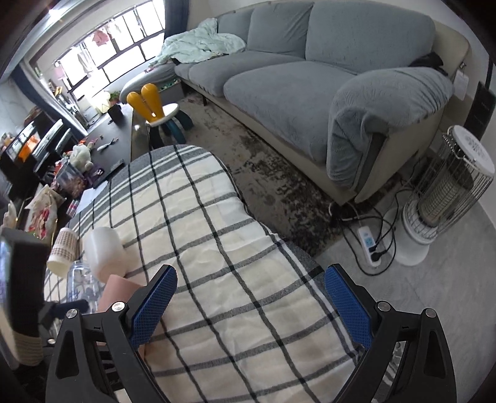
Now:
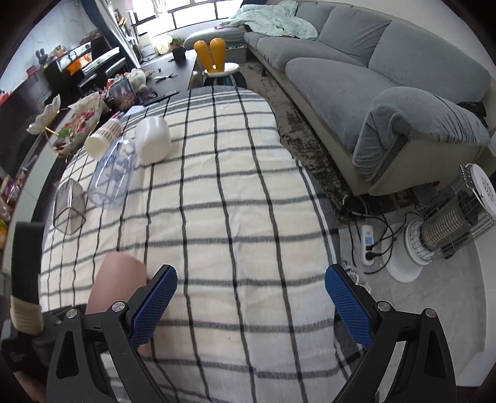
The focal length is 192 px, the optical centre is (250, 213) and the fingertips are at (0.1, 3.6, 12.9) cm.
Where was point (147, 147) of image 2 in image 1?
[102, 272]
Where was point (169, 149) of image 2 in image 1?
[126, 260]
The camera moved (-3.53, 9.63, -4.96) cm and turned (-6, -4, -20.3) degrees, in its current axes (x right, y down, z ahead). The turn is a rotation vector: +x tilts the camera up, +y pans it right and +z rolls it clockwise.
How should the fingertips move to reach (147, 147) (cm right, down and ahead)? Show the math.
In image 1: (102, 272)
Lens distortion: too large to triangulate
Depth ≈ 27.2 cm
Right of the camera ≈ -17.2 cm
Down from the camera ≈ -11.0 cm
Offset = (right, down, depth) - fingertips = (-17.2, -11.0, 27.2) - (0.1, 3.6, 12.9) = (-17.3, -14.6, 14.3) cm
Between the fingers? no
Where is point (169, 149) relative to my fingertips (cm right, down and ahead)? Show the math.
In image 1: (126, 260)
Lens distortion: too large to triangulate
Depth ≈ 30.1 cm
Right of the camera ≈ -14.2 cm
Down from the camera ≈ -11.3 cm
Offset = (right, down, depth) - fingertips = (-14.2, -11.3, 30.1) - (0.1, 3.6, 12.9) = (-14.3, -14.9, 17.2) cm
Between the fingers? no
